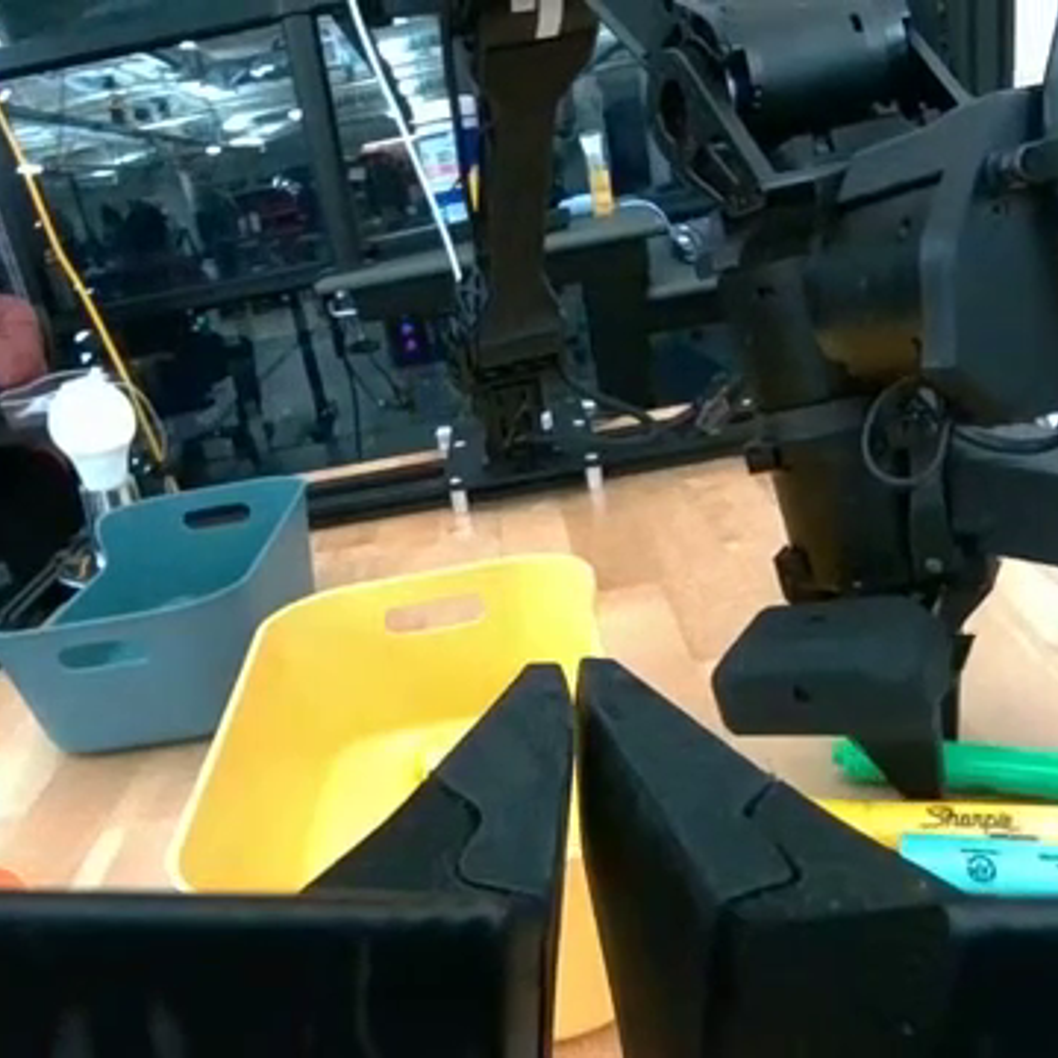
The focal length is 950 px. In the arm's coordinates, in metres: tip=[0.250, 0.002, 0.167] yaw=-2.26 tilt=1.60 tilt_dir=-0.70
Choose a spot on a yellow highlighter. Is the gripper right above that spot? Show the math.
Yellow highlighter: pixel (1050, 824)
Going straight down, the gripper lands: below the picture
Offset right in the picture ≈ 0.150 m
Offset up in the picture ≈ 0.167 m
Picture right, in the arm's axes = (cos(yaw), sin(yaw)) = (cos(-2.26), sin(-2.26)) = (-0.636, -0.772)
Picture up, in the arm's axes = (-sin(yaw), cos(yaw)) = (0.772, -0.636)
Move = offset right * picture right + offset up * picture up = 0.150 * (-0.636, -0.772) + 0.167 * (0.772, -0.636) = (0.034, -0.222) m
New position = tip + move = (0.250, 0.002) + (0.034, -0.222) = (0.284, -0.220) m
Length of the move = sqrt(0.034^2 + (-0.222)^2) = 0.225 m
Lined up (within 0.02 m)? 0.225 >= 0.02, so no
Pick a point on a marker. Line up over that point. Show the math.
Marker: pixel (997, 868)
Going straight down, the gripper lands: below the picture
Offset right in the picture ≈ 0.126 m
Offset up in the picture ≈ 0.155 m
Picture right, in the arm's axes = (cos(yaw), sin(yaw)) = (cos(-2.26), sin(-2.26)) = (-0.636, -0.772)
Picture up, in the arm's axes = (-sin(yaw), cos(yaw)) = (0.772, -0.636)
Move = offset right * picture right + offset up * picture up = 0.126 * (-0.636, -0.772) + 0.155 * (0.772, -0.636) = (0.040, -0.196) m
New position = tip + move = (0.250, 0.002) + (0.040, -0.196) = (0.290, -0.194) m
Length of the move = sqrt(0.040^2 + (-0.196)^2) = 0.200 m
Lined up to begin with (within 0.02 m)? 0.200 >= 0.02, so no
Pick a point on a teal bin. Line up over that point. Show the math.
Teal bin: pixel (121, 671)
Going straight down, the gripper lands: below the picture
Offset right in the picture ≈ -0.211 m
Offset up in the picture ≈ 0.319 m
Picture right, in the arm's axes = (cos(yaw), sin(yaw)) = (cos(-2.26), sin(-2.26)) = (-0.636, -0.772)
Picture up, in the arm's axes = (-sin(yaw), cos(yaw)) = (0.772, -0.636)
Move = offset right * picture right + offset up * picture up = -0.211 * (-0.636, -0.772) + 0.319 * (0.772, -0.636) = (0.380, -0.040) m
New position = tip + move = (0.250, 0.002) + (0.380, -0.040) = (0.630, -0.038) m
Length of the move = sqrt(0.380^2 + (-0.040)^2) = 0.382 m
Lined up to begin with (within 0.02 m)? 0.382 >= 0.02, so no
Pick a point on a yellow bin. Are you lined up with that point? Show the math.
Yellow bin: pixel (383, 659)
Going straight down, the gripper lands: below the picture
Offset right in the picture ≈ -0.080 m
Offset up in the picture ≈ 0.300 m
Picture right, in the arm's axes = (cos(yaw), sin(yaw)) = (cos(-2.26), sin(-2.26)) = (-0.636, -0.772)
Picture up, in the arm's axes = (-sin(yaw), cos(yaw)) = (0.772, -0.636)
Move = offset right * picture right + offset up * picture up = -0.080 * (-0.636, -0.772) + 0.300 * (0.772, -0.636) = (0.282, -0.129) m
New position = tip + move = (0.250, 0.002) + (0.282, -0.129) = (0.532, -0.127) m
Length of the move = sqrt(0.282^2 + (-0.129)^2) = 0.310 m
Lined up (within 0.02 m)? 0.310 >= 0.02, so no
